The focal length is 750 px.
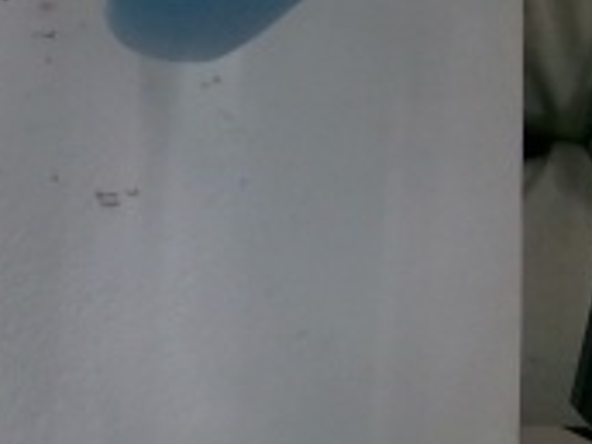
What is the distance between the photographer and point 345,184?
0.297 metres

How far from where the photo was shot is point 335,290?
0.973 feet

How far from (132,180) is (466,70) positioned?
0.136 meters

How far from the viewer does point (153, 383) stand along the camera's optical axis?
280 millimetres

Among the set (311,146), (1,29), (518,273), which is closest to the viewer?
(1,29)

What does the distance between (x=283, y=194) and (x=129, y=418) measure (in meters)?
0.104

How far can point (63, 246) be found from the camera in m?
0.270

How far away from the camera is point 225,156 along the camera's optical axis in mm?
285

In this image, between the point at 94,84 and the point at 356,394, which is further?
the point at 356,394

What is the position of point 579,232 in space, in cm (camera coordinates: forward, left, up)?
(46.2, -15.8, -0.7)

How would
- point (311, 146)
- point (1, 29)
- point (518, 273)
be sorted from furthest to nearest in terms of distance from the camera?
point (518, 273)
point (311, 146)
point (1, 29)

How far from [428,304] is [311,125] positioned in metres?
0.084

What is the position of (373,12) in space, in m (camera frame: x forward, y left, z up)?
(0.298, -0.028, 0.080)

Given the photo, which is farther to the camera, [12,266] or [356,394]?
[356,394]

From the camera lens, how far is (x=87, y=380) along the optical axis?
273 mm

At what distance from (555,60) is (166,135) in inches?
10.84

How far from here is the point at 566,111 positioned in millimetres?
492

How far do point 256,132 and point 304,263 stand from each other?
53 mm

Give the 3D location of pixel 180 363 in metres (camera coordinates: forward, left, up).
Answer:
(0.282, 0.045, -0.054)

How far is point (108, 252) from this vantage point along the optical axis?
0.275m

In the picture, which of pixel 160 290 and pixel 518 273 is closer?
pixel 160 290

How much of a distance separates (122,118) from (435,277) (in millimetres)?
136

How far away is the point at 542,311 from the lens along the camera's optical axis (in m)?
0.444
